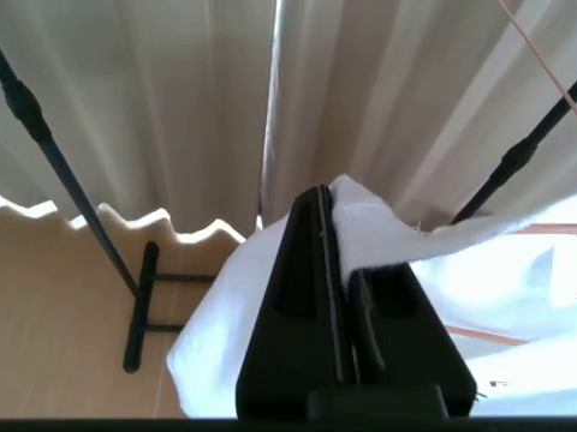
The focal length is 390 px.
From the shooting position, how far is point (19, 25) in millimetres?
725

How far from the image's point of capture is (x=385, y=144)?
1.006 metres

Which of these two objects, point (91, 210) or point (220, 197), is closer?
point (91, 210)

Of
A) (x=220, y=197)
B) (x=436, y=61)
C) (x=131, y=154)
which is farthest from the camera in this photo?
(x=220, y=197)

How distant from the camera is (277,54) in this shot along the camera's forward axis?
2.456ft

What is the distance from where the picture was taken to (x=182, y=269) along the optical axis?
4.289 ft

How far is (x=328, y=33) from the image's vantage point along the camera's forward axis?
2.396ft

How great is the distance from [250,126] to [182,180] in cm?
31.1

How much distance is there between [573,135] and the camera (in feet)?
3.051

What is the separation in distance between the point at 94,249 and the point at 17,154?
1.307 ft

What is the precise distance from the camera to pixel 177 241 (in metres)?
1.359

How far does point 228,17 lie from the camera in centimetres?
69.2

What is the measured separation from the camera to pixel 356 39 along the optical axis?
74.0cm

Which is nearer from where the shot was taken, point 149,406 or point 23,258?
point 149,406

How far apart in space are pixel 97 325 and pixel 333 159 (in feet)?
2.800

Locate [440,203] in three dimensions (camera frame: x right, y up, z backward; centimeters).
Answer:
(49.0, 4.1, -124.5)

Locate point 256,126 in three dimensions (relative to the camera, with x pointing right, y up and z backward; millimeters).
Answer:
(-74, 211, -925)

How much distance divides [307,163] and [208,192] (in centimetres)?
31.6

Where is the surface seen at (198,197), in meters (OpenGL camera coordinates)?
(-0.272, 0.058, -1.208)

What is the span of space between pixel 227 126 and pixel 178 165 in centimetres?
20.9

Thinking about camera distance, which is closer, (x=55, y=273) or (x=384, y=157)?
(x=384, y=157)

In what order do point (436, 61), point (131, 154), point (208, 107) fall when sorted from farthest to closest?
point (131, 154)
point (208, 107)
point (436, 61)

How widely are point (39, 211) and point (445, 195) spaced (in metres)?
1.346
